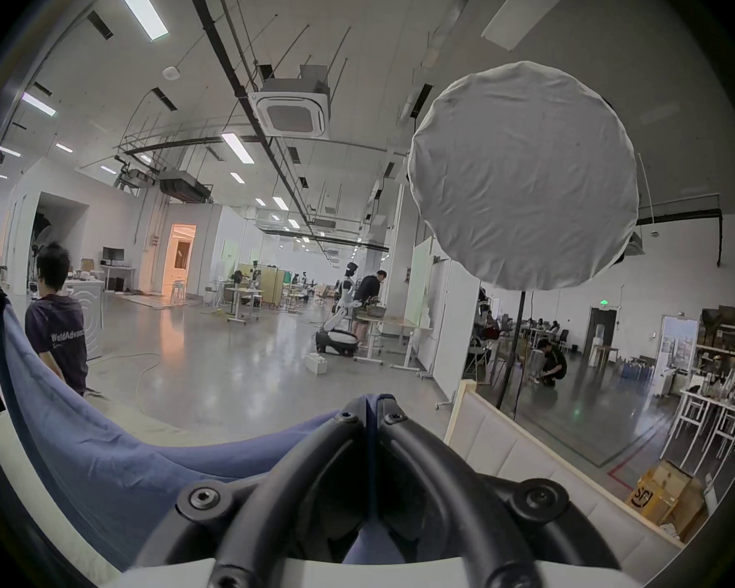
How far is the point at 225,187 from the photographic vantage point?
244.64 inches

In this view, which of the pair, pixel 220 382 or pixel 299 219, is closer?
pixel 220 382

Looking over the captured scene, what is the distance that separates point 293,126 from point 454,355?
369.0 centimetres

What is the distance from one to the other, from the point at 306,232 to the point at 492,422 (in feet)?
23.737

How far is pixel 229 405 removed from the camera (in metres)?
1.706

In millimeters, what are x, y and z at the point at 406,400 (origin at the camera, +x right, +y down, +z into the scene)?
(429, 1198, 2455)

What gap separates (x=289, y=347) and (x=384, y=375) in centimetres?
168.3

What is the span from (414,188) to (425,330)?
327.4cm

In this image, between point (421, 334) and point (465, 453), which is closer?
point (465, 453)

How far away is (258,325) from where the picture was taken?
479.5 cm

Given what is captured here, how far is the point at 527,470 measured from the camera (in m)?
0.394

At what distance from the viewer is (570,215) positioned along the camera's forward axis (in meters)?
0.539

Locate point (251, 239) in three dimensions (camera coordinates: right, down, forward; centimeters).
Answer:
(-361.2, -171.1, 672.6)

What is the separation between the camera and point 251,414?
1.672m

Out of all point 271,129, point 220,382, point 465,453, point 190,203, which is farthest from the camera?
point 190,203

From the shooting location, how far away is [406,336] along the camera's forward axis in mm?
5407

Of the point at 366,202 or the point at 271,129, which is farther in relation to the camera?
the point at 366,202

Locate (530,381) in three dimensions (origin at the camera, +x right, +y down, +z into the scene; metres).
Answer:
(3.124, 1.658, 3.621)

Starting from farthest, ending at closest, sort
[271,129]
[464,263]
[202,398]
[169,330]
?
1. [169,330]
2. [271,129]
3. [202,398]
4. [464,263]

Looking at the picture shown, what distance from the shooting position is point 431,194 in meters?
0.808

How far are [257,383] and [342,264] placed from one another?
5.035 meters

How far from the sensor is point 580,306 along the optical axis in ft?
18.508

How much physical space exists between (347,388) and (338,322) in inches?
60.05
